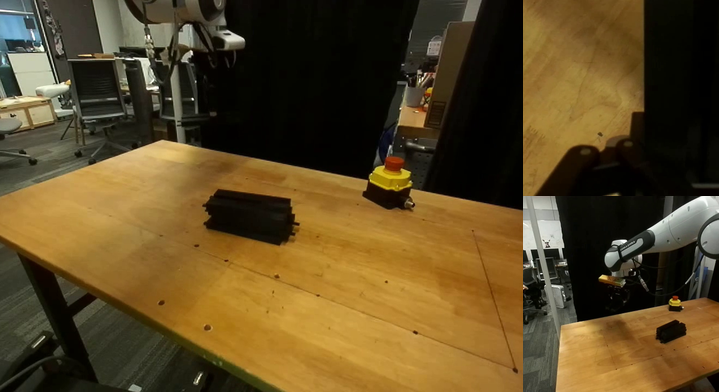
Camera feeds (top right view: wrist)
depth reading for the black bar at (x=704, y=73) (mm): 145
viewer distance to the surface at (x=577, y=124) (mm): 321
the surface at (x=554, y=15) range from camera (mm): 277
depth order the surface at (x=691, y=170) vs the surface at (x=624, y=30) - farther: surface at (x=624, y=30)
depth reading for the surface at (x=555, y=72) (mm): 299
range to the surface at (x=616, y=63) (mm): 294
